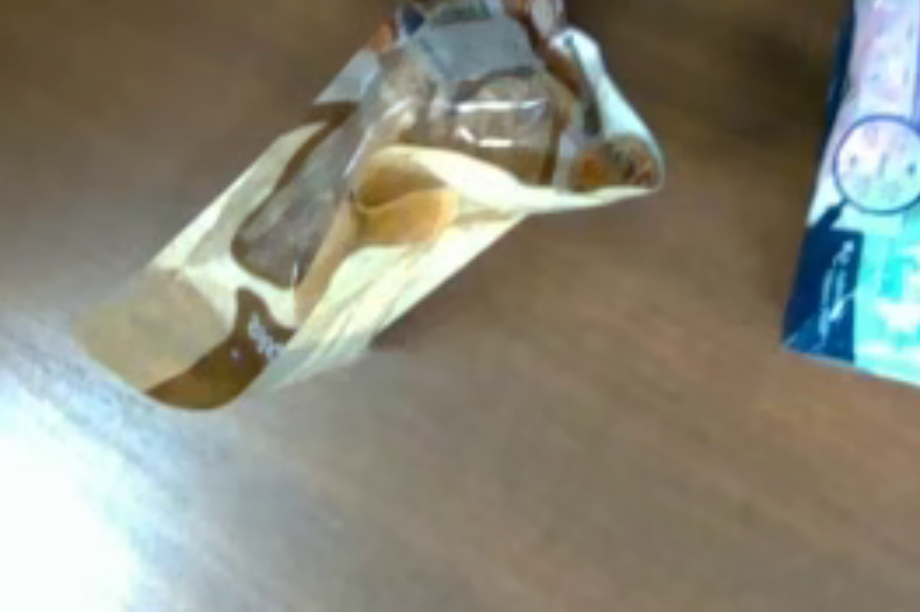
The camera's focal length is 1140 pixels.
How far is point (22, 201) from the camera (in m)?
0.486
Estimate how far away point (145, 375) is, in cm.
39.4
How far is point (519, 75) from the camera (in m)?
0.371
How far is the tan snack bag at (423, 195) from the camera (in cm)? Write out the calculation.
Actual size ≈ 17.3 cm
Edges: (227, 401), (580, 32)
Apparent size = √((580 − 227)² + (401 − 32)²) = 511 px
Depth = focal length × actual size ÷ apparent size = 1140 × 17.3 ÷ 511 = 38.6 cm
